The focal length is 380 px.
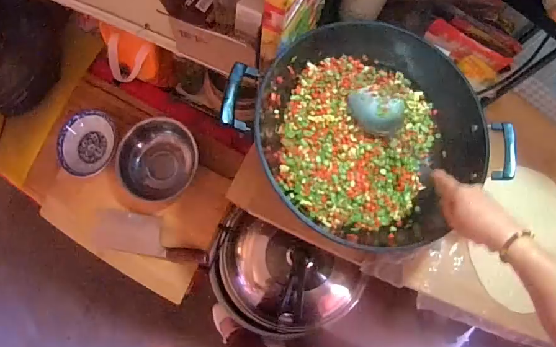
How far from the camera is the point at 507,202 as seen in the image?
28.96 inches

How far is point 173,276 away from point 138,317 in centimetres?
54.6

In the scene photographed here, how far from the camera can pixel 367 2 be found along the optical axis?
698 mm

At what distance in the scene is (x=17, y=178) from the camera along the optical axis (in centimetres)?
88.4

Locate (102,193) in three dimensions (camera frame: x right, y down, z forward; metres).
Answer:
(-0.447, 0.048, 0.894)

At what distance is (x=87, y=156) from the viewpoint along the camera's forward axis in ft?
2.933

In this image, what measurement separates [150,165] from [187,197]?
0.118 metres

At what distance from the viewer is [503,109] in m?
0.824

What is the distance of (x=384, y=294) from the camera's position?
1.236m

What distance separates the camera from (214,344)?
50.71 inches

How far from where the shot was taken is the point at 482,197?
0.424 metres

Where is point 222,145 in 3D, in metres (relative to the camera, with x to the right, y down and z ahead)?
(-0.140, -0.069, 0.949)

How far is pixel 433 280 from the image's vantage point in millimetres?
689

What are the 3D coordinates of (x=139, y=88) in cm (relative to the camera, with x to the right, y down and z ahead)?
(-38.0, -22.7, 97.3)
